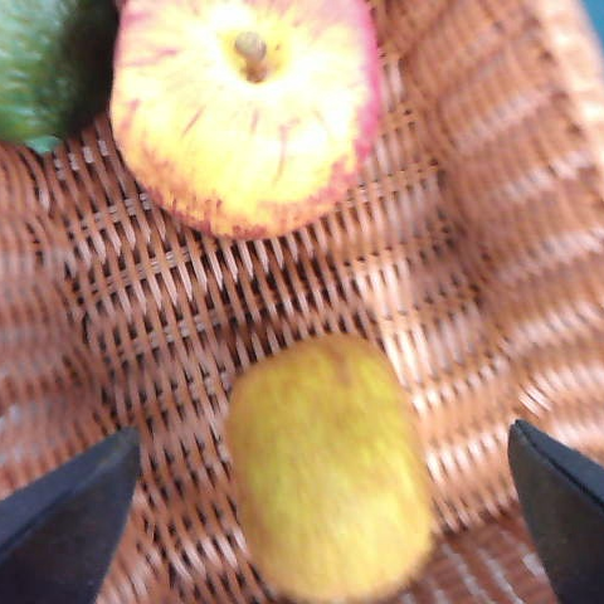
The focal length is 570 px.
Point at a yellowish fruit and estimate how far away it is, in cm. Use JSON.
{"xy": [329, 467], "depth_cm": 13.7}
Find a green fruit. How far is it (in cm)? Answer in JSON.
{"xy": [9, 64], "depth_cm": 14.8}
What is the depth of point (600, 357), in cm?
16.5
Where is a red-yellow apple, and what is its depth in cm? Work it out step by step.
Position in the image: (244, 106)
Opposite edges: (111, 119), (376, 119)
Size in pixels = 376 - 111 = 265 px
True size: about 6.3 cm
Depth = focal length * true size / size in pixels = 570 * 6.3 / 265 = 13.6 cm
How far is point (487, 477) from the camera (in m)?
0.193
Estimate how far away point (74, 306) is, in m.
0.185
